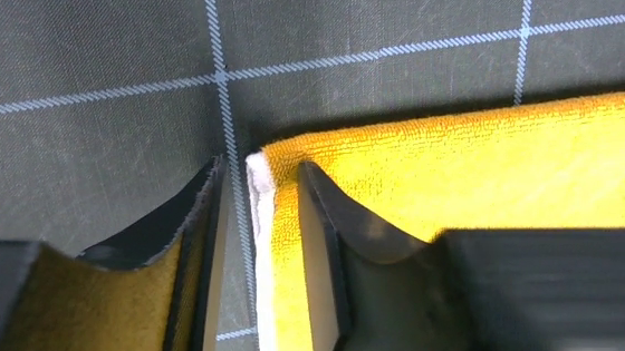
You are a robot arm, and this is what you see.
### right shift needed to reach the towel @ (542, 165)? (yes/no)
yes

